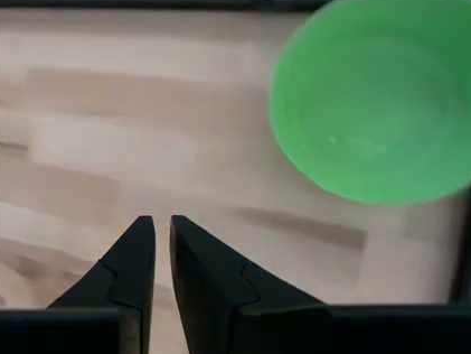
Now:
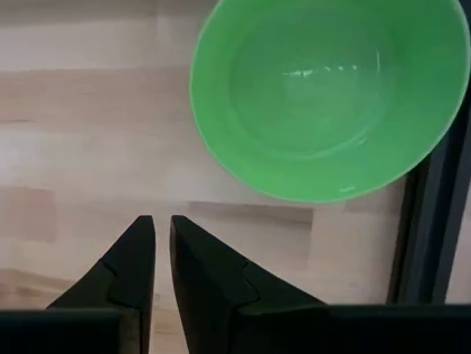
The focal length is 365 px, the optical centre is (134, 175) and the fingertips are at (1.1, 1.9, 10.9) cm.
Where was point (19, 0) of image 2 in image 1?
[128, 17]
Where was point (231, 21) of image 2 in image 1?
[309, 48]
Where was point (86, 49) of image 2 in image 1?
[176, 62]
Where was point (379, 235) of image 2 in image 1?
[436, 266]
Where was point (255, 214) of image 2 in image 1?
[306, 227]
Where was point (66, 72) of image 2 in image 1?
[155, 78]
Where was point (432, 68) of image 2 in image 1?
out of view
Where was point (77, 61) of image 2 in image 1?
[166, 70]
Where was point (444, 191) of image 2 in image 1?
out of view
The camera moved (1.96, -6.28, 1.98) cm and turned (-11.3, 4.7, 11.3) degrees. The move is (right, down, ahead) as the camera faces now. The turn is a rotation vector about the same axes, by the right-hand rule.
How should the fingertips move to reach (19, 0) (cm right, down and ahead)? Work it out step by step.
In image 1: (128, 17)
Lens distortion: small
Without the rotation = (128, 17) rotated by (11.3, -4.7, -11.3) degrees = (53, -71)
Parallax in y = -71 − 0 = -71 px
Pixels from centre = -71 − 175 = -246 px
Depth = (focal length × move down − pixels from centre × move ahead) / parallax = (365 × (-6.28) − (-246) × 1.98) / (-71) = (-2292.2 − (-487.08)) / (-71) = -1805.12 / (-71) = 25.4 cm
Right of the camera ≈ -8.1 cm
Down from the camera ≈ -12.3 cm
From the fingertips = (right, down, depth) − fingertips = (-8.1, -12.3, 25.4) − (1.1, 1.9, 10.9) = (-9.2, -14.2, 14.5) cm
Between the fingers? no
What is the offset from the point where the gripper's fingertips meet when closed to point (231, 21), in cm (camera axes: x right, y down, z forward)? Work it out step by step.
In image 1: (309, 48)
Lens distortion: small
Without the rotation = (309, 48) rotated by (11.3, -4.7, -11.3) degrees = (252, -66)
Parallax in y = -66 − 21 = -87 px
Pixels from centre = -66 − 175 = -241 px
Depth = (focal length × move down − pixels from centre × move ahead) / parallax = (365 × (-6.28) − (-241) × 1.98) / (-87) = (-2292.2 − (-477.18)) / (-87) = -1815.02 / (-87) = 20.9 cm
Right of the camera = (x − centre x) × depth / focal length = (231 − 134) × 20.9 / 365 = 5.6 cm
Down from the camera = (y − centre y) × depth / focal length = (21 − 175) × 20.9 / 365 = -8.8 cm
From the fingertips = (right, down, depth) − fingertips = (5.6, -8.8, 20.9) − (1.1, 1.9, 10.9) = (4.5, -10.7, 10.0) cm
Between the fingers? no
